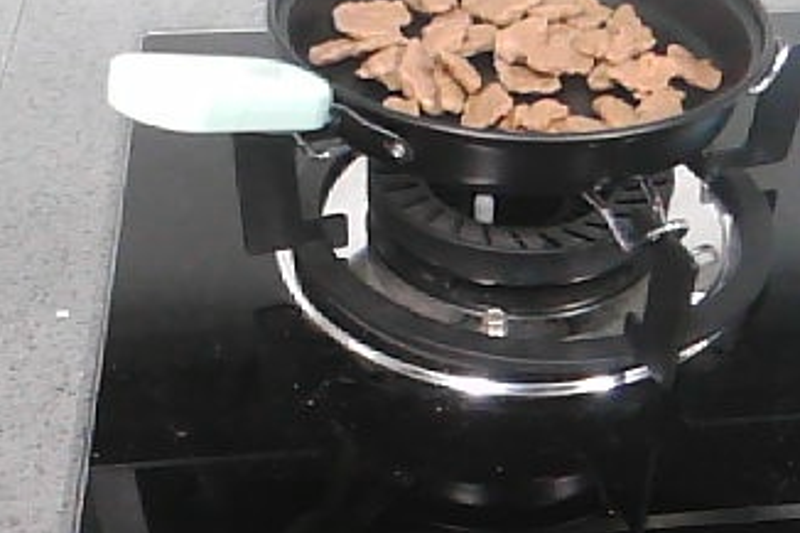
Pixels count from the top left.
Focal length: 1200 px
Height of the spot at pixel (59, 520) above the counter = 0.00m
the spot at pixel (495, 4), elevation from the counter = 0.07m
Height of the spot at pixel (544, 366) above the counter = 0.02m
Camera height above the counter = 0.28m
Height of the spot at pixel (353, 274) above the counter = 0.02m
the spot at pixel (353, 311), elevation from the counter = 0.02m
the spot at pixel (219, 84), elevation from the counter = 0.12m
